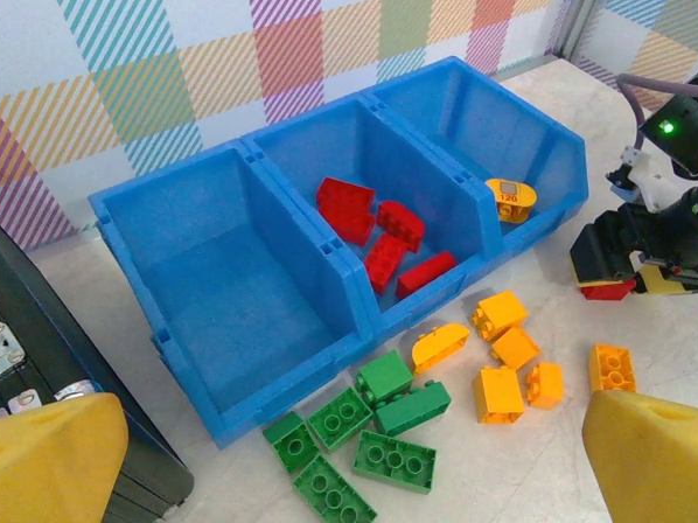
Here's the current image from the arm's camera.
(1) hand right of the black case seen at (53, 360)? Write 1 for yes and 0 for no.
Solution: 1
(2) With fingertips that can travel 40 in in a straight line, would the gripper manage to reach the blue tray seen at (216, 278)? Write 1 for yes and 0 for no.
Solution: 1
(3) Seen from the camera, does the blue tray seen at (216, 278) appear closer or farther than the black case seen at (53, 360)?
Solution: farther
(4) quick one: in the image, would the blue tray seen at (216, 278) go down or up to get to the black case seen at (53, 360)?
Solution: down
